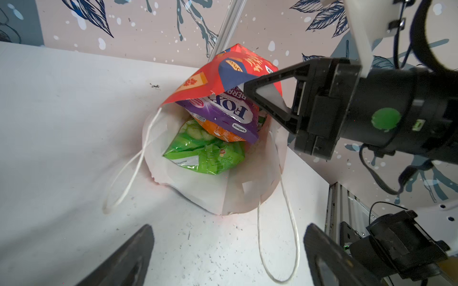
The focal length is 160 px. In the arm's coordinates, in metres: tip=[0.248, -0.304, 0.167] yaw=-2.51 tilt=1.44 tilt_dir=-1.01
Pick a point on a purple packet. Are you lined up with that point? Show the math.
Purple packet: at (223, 114)
Where the gripper would land if it went straight down: below the picture
Error right in the picture ≈ 0.001 m
Error up in the picture ≈ 0.164 m
Picture right, in the arm's axes = (cos(yaw), sin(yaw)) = (cos(-2.51), sin(-2.51)) = (-0.807, -0.590)
Picture up, in the arm's axes = (-sin(yaw), cos(yaw)) = (0.590, -0.807)
Move = error right * picture right + error up * picture up = 0.001 * (-0.807, -0.590) + 0.164 * (0.590, -0.807) = (0.096, -0.133) m
Goal = tip + move = (0.248, -0.304) + (0.096, -0.133) = (0.344, -0.437) m
Length of the move = sqrt(0.096^2 + (-0.133)^2) = 0.164 m
Lined up (within 0.02 m)? 0.164 >= 0.02, so no
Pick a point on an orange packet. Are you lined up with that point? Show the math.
Orange packet: at (217, 131)
Where the gripper would land if it went straight down: below the picture
Error right in the picture ≈ 0.009 m
Error up in the picture ≈ 0.176 m
Picture right, in the arm's axes = (cos(yaw), sin(yaw)) = (cos(-2.51), sin(-2.51)) = (-0.807, -0.590)
Picture up, in the arm's axes = (-sin(yaw), cos(yaw)) = (0.590, -0.807)
Move = error right * picture right + error up * picture up = 0.009 * (-0.807, -0.590) + 0.176 * (0.590, -0.807) = (0.097, -0.147) m
Goal = tip + move = (0.248, -0.304) + (0.097, -0.147) = (0.345, -0.451) m
Length of the move = sqrt(0.097^2 + (-0.147)^2) = 0.176 m
Lined up (within 0.02 m)? 0.176 >= 0.02, so no
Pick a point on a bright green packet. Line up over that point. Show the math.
Bright green packet: at (205, 153)
Where the gripper would land if it went straight down: below the picture
Error right in the picture ≈ 0.012 m
Error up in the picture ≈ 0.189 m
Picture right, in the arm's axes = (cos(yaw), sin(yaw)) = (cos(-2.51), sin(-2.51)) = (-0.807, -0.590)
Picture up, in the arm's axes = (-sin(yaw), cos(yaw)) = (0.590, -0.807)
Move = error right * picture right + error up * picture up = 0.012 * (-0.807, -0.590) + 0.189 * (0.590, -0.807) = (0.102, -0.160) m
Goal = tip + move = (0.248, -0.304) + (0.102, -0.160) = (0.350, -0.464) m
Length of the move = sqrt(0.102^2 + (-0.160)^2) = 0.190 m
Lined up before moving (within 0.02 m)? 0.190 >= 0.02, so no
